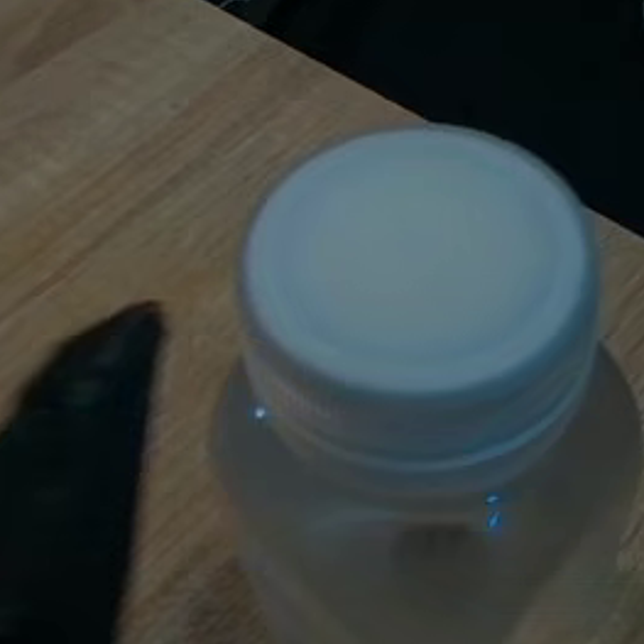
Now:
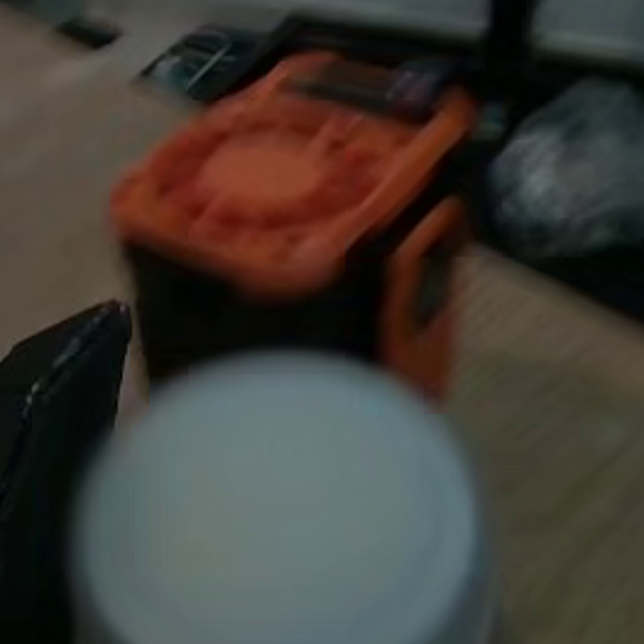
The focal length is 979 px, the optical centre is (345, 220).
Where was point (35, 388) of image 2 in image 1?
on the gripper
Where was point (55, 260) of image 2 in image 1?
out of view
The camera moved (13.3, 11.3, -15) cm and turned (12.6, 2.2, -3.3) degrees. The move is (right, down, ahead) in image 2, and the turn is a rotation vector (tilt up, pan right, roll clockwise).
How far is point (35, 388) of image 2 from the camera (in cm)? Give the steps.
In image 1: it moves with the camera, so can't triangulate
Depth by eye ≈ 8.1 cm
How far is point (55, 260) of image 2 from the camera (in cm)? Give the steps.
In image 1: out of view, so can't triangulate
Depth by eye ≈ 31.9 cm
